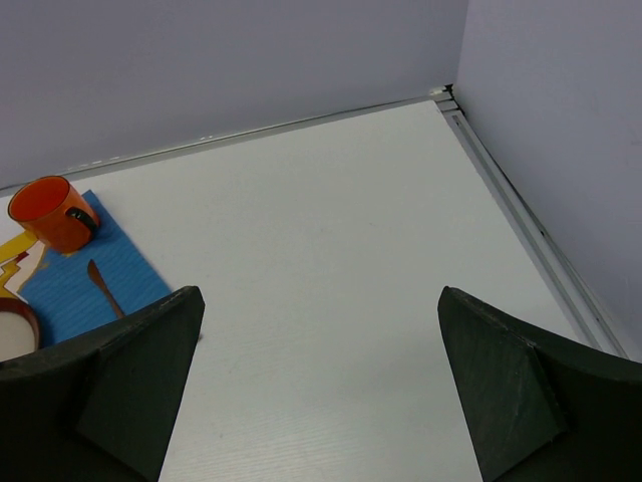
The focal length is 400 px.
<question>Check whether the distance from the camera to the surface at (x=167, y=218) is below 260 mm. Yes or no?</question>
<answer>No.</answer>
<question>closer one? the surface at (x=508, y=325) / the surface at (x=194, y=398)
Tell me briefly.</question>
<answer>The surface at (x=508, y=325).</answer>
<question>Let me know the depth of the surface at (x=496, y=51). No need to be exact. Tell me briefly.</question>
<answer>Roughly 559 mm.</answer>
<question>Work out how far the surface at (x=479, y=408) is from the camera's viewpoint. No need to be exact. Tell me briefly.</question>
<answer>That's 109 mm.</answer>
